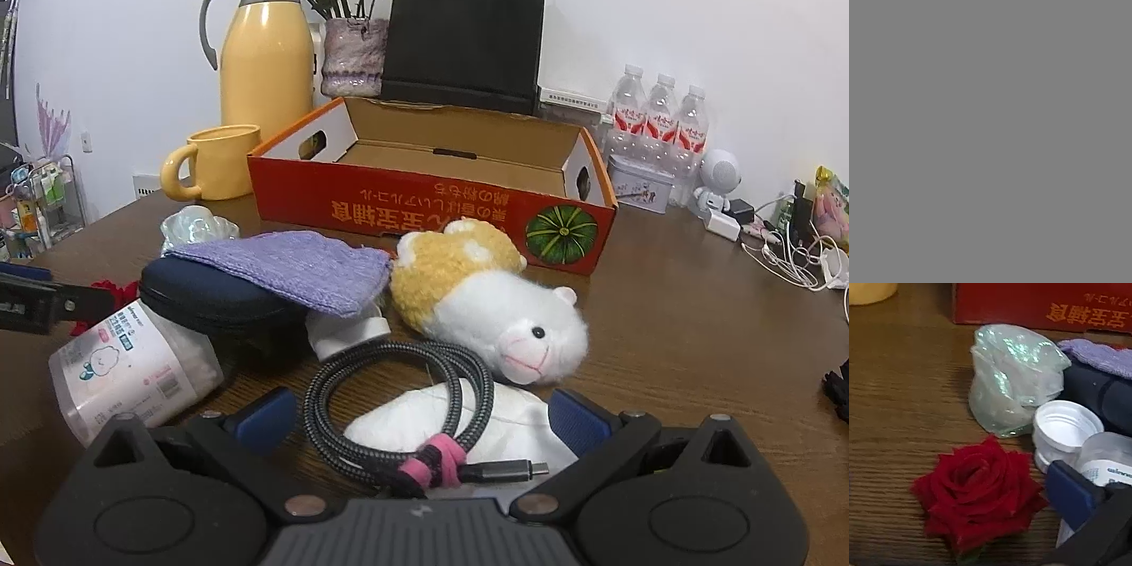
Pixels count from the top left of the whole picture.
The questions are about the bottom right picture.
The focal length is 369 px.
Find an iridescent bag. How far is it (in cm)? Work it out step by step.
Location: (1013, 378)
Edge pixels: (973, 369), (1057, 397)
Apparent size = √((1057 − 973)² + (397 − 369)²) = 89 px
Physical size ≈ 5.3 cm
Distance from the camera = focal length × physical size ÷ apparent size = 369 × 5.3 ÷ 89 = 22.0 cm
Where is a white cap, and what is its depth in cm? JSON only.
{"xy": [1067, 427], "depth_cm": 19.5}
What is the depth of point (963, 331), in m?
0.330
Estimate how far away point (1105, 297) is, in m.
0.315
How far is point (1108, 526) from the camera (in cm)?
7.5
